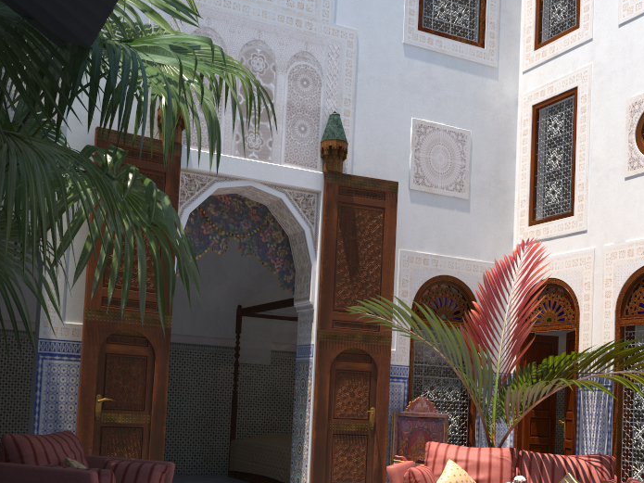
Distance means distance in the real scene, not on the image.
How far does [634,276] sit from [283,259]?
7.91ft

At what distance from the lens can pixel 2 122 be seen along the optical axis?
442 centimetres

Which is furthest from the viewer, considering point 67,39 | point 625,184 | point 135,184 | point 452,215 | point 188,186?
point 452,215

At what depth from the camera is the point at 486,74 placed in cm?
683

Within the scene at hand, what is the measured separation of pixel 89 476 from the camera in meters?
3.30

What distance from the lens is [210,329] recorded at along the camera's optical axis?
8.29 metres

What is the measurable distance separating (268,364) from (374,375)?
272 centimetres

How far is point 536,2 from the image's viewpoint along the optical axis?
22.8 ft

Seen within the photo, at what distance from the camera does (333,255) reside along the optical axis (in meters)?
5.81

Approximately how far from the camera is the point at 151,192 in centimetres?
370

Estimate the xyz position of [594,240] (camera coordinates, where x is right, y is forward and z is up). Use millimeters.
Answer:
(1930, 5985, -8)

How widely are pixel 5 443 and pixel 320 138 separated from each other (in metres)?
3.26

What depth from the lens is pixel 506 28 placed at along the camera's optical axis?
6999 mm

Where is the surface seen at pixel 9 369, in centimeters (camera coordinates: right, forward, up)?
(-290, 728, -117)

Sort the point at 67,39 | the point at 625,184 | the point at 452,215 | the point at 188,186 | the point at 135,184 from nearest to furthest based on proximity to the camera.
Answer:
the point at 67,39, the point at 135,184, the point at 188,186, the point at 625,184, the point at 452,215

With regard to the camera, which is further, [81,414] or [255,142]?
[255,142]

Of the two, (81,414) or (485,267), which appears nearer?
(81,414)

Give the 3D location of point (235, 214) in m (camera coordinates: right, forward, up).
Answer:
(-0.62, 5.89, 0.19)

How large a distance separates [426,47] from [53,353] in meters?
3.68

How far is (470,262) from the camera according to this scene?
6486 millimetres

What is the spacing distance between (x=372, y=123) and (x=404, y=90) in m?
0.41

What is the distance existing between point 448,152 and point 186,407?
3637mm

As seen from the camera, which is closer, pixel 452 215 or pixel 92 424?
pixel 92 424
